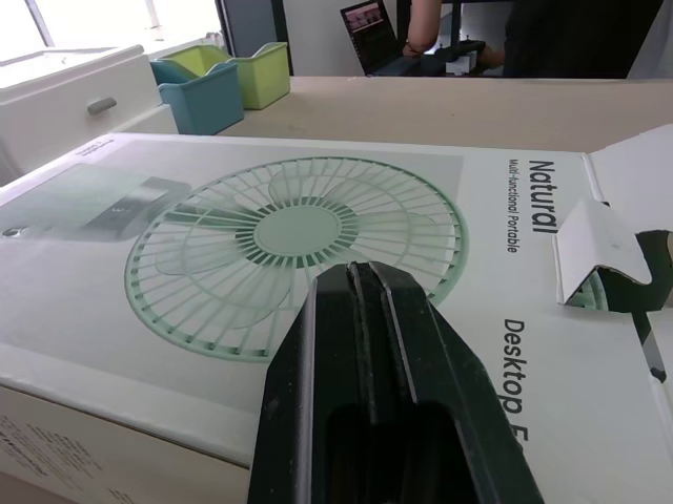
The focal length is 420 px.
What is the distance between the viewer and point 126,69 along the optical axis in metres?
0.362

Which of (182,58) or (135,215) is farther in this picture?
(182,58)

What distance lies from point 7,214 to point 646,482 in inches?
8.54

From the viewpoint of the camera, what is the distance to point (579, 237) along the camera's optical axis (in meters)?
0.112

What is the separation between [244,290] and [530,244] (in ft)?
0.280

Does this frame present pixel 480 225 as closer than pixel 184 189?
Yes

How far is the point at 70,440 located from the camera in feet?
0.352

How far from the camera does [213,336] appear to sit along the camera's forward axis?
4.11 inches

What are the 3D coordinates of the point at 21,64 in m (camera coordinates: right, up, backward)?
(-0.268, 0.158, -0.347)

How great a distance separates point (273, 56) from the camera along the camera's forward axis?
516 millimetres

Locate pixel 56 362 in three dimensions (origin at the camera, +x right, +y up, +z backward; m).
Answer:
(-0.070, -0.028, -0.102)

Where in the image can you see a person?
[424, 23]

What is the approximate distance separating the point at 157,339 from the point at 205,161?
10.9cm

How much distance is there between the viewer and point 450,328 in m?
0.077

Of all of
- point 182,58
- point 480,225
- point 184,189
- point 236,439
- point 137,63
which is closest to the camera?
point 236,439

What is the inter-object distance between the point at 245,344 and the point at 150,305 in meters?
0.034

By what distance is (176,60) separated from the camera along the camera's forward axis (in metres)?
0.548

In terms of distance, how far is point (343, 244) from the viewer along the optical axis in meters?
0.131
